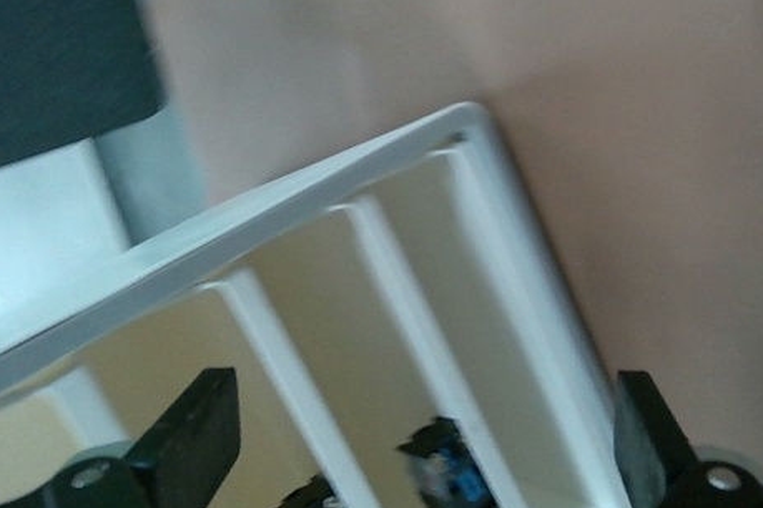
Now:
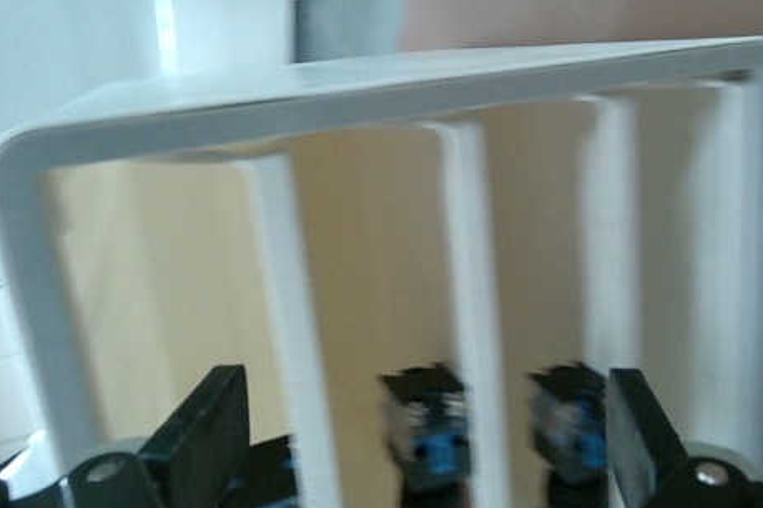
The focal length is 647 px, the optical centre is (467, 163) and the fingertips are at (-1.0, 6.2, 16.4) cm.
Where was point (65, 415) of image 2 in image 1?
out of view
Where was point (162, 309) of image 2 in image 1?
out of view
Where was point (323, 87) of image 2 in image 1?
[98, 295]
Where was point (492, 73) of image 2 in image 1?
[243, 224]
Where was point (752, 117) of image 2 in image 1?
[477, 165]
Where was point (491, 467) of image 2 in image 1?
out of view
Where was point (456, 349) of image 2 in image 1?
[321, 457]
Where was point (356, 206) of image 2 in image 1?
[175, 379]
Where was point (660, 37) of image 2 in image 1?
[385, 130]
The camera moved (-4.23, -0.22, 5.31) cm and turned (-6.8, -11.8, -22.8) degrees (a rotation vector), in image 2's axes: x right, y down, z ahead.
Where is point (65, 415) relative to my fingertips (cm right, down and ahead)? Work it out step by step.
In image 1: out of view, so can't triangulate
Estimated depth ≈ 17.4 cm
Right of the camera ≈ -11.0 cm
Down from the camera ≈ 6.9 cm
From the fingertips = (right, down, depth) - fingertips = (-11.0, 6.9, 17.4) - (-1.0, 6.2, 16.4) = (-10.0, 0.7, 1.0) cm
Would closing now pinch that exact spot? no
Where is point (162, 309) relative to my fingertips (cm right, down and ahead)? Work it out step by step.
In image 1: out of view, so can't triangulate
Estimated depth ≈ 22.3 cm
Right of the camera = (x - centre x) * depth / focal length = (162 - 467) * 22.3 / 647 = -10.5 cm
Down from the camera = (y - centre y) * depth / focal length = (309 - 163) * 22.3 / 647 = 5.0 cm
From the fingertips = (right, down, depth) - fingertips = (-10.5, 5.0, 22.3) - (-1.0, 6.2, 16.4) = (-9.5, -1.2, 5.9) cm
Would closing now pinch that exact spot? no
